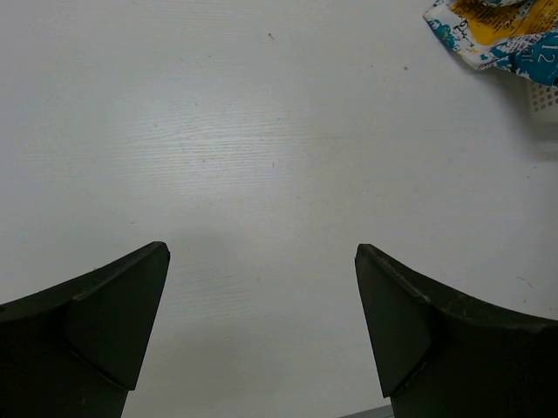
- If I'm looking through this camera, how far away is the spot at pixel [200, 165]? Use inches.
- 17.0 inches.
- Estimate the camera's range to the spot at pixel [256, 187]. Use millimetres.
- 447 millimetres.
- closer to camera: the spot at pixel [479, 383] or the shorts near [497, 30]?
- The spot at pixel [479, 383].
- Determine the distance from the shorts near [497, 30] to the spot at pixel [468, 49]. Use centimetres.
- 4.2 centimetres.
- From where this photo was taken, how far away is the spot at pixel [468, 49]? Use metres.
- 0.517 metres.
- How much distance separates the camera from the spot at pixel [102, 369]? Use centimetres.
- 9.7 centimetres.
